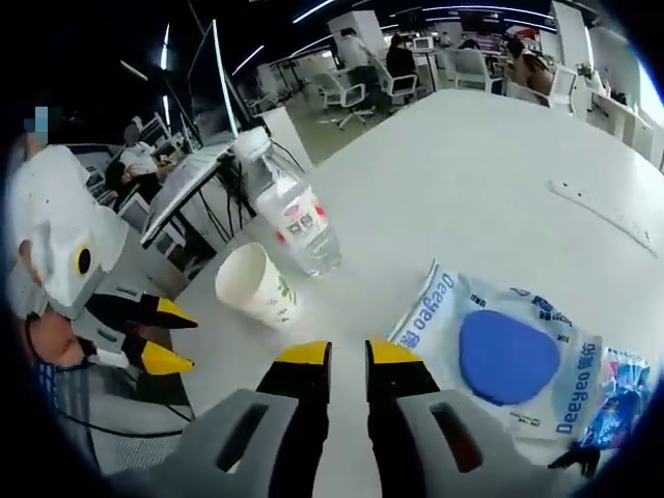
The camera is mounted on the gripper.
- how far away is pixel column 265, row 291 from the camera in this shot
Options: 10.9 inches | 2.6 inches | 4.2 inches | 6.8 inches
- 6.8 inches
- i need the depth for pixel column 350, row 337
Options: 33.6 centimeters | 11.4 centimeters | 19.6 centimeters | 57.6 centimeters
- 19.6 centimeters
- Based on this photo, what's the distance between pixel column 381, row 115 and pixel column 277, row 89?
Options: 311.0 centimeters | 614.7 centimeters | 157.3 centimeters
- 311.0 centimeters
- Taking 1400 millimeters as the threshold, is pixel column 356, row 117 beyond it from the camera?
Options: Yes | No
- Yes
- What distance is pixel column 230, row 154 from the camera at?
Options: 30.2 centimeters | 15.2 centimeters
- 30.2 centimeters
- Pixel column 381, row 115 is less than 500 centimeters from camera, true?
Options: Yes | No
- Yes
